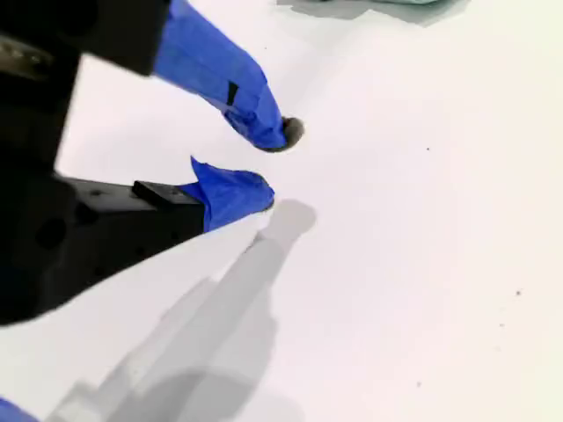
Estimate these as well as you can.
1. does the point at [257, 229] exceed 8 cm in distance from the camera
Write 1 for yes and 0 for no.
1
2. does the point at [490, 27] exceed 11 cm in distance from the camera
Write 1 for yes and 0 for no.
1
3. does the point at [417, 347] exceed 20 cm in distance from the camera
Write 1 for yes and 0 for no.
0
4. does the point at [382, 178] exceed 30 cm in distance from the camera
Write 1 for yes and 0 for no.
0
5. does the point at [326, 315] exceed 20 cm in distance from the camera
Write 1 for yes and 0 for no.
0
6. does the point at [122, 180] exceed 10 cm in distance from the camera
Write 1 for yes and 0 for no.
1
